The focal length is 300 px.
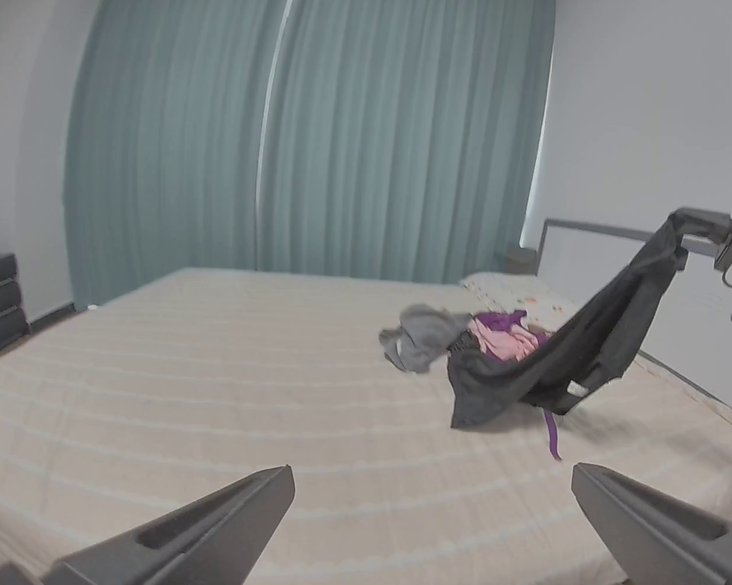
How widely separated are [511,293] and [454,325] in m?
0.50

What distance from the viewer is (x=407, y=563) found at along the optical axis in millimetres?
259

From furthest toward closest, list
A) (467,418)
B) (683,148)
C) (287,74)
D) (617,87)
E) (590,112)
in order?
(287,74), (590,112), (617,87), (683,148), (467,418)

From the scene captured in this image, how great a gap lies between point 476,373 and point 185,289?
119.9 cm

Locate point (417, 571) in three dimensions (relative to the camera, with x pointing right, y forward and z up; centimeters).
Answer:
(4.1, 25.0, -30.5)

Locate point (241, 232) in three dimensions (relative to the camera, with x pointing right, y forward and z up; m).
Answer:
(-0.776, 1.873, 0.375)

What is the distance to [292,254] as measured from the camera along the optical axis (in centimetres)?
190.8

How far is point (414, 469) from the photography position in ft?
1.31

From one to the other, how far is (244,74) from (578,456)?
2314 mm

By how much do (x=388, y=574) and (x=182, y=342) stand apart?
73.6cm

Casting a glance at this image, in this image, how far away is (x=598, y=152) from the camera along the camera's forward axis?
1112mm

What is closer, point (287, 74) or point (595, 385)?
point (595, 385)

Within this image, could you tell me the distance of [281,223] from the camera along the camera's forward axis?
6.098 ft

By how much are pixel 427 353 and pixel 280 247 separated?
1.43m

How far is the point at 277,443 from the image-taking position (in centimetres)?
44.7

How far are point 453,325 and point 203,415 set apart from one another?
622 millimetres

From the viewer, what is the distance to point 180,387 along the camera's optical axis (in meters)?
0.57

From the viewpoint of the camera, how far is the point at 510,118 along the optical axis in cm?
166.4

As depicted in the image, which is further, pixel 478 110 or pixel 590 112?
pixel 478 110

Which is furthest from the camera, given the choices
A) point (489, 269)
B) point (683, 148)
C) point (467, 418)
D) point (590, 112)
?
point (489, 269)

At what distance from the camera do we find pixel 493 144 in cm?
172.4

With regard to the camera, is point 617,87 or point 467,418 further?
point 617,87

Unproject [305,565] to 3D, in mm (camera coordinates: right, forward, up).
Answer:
(-82, 258, -291)
